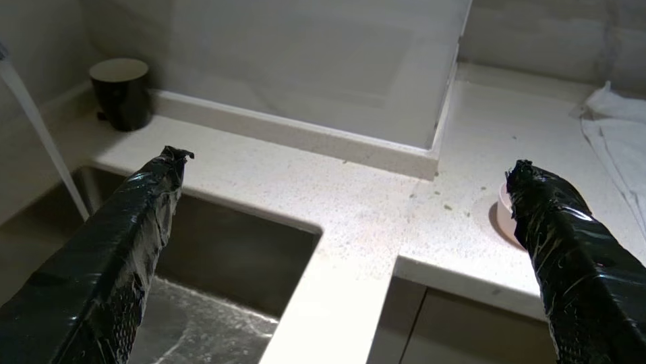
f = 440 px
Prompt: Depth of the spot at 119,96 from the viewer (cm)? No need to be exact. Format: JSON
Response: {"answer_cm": 69}

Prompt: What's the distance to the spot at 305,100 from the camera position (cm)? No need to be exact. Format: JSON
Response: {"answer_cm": 69}

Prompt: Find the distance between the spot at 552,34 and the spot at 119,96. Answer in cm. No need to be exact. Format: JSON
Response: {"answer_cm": 83}

